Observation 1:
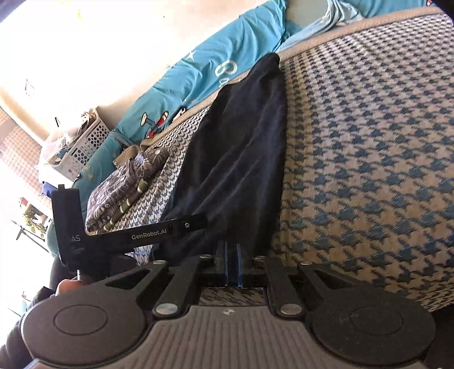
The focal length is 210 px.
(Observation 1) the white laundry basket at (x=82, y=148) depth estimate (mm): 785
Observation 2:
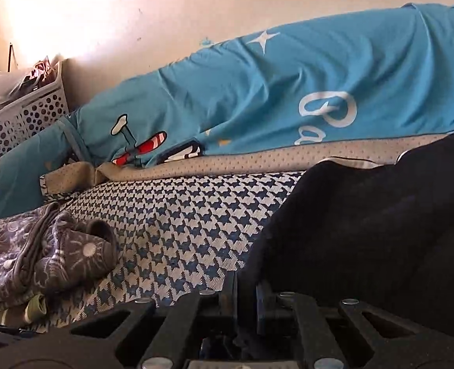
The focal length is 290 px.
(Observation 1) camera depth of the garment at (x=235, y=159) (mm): 319
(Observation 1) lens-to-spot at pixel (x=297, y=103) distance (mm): 318
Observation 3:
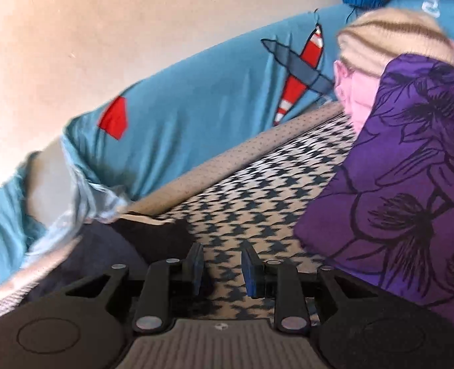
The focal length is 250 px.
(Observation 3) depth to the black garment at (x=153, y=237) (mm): 233
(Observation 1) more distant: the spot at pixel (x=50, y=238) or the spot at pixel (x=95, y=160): spot at pixel (x=95, y=160)
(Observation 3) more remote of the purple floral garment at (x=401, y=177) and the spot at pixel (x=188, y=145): spot at pixel (x=188, y=145)
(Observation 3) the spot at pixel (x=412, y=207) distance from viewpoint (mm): 117
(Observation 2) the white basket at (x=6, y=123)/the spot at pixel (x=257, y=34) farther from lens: white basket at (x=6, y=123)
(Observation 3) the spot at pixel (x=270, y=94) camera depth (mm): 356
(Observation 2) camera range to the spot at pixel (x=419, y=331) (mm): 59
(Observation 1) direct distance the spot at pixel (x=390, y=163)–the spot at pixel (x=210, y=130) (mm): 325
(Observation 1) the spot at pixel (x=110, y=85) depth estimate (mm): 761
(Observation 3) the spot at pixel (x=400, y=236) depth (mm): 115
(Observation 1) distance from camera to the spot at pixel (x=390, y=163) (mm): 152
